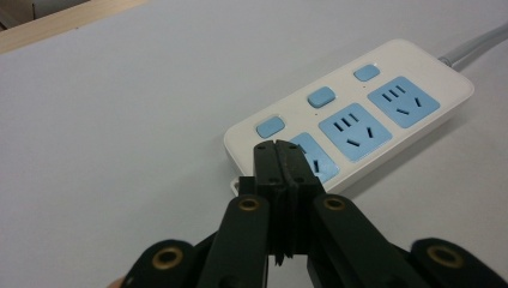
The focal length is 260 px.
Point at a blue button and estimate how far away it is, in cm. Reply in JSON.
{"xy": [321, 97], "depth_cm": 18.1}
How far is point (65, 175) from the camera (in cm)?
20.2
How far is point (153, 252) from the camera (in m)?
0.059
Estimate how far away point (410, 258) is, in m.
0.058
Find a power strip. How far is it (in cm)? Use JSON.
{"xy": [367, 109], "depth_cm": 17.5}
